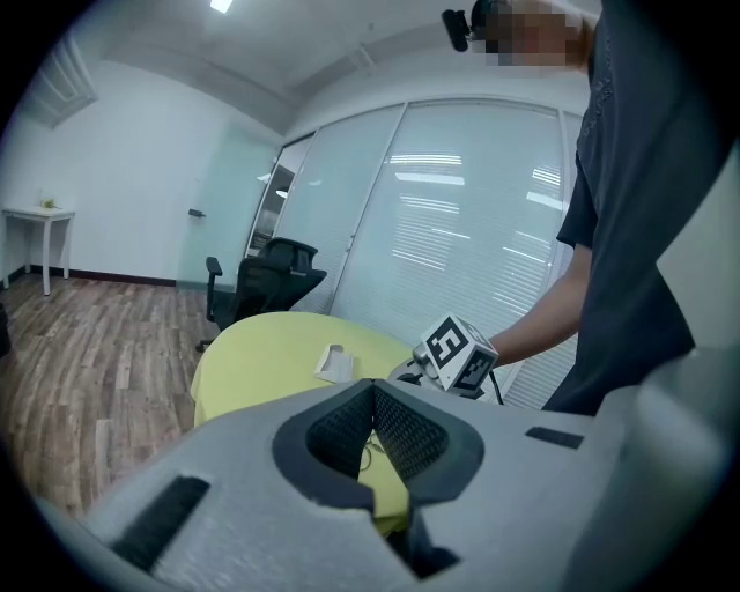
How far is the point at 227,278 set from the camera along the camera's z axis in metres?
2.12

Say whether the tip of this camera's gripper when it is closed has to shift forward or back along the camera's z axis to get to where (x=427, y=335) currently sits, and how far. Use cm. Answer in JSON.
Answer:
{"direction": "forward", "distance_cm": 13.3}

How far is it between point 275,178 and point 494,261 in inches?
115.28

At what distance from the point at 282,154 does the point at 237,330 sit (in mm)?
2910

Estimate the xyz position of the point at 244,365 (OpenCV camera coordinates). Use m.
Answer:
(-0.295, 0.170, 0.346)

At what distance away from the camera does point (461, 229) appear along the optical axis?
0.78 m

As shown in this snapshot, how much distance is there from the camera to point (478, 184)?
73.5cm

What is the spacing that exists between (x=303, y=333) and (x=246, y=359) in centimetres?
24.5

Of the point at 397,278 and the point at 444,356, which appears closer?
the point at 444,356

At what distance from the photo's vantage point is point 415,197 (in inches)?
36.02

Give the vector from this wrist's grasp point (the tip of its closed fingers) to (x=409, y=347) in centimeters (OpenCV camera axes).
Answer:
(20.8, 22.7, 77.4)

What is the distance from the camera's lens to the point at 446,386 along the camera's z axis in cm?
17.7

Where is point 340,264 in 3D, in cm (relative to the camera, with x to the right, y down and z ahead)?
(-19.3, -20.5, 116.0)

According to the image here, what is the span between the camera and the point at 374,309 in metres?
1.01

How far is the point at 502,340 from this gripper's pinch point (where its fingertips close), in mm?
256

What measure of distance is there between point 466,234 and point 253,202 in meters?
2.71

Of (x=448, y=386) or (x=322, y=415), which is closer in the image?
(x=322, y=415)

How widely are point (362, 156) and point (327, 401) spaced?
154.9cm

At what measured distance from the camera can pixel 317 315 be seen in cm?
82.7

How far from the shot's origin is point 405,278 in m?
0.92

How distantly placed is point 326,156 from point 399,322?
5.350 feet

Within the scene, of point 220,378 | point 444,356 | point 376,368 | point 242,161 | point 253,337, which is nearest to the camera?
point 444,356

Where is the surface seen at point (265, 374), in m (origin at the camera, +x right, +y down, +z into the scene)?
(-0.243, 0.187, 0.353)

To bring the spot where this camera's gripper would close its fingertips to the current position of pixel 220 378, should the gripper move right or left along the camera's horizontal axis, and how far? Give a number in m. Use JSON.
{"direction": "left", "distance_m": 0.318}

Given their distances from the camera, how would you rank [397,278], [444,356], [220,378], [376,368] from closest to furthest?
[444,356] → [220,378] → [376,368] → [397,278]

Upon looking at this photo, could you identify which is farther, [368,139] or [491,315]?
[368,139]

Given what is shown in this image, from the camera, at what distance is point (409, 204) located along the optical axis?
93.3 cm
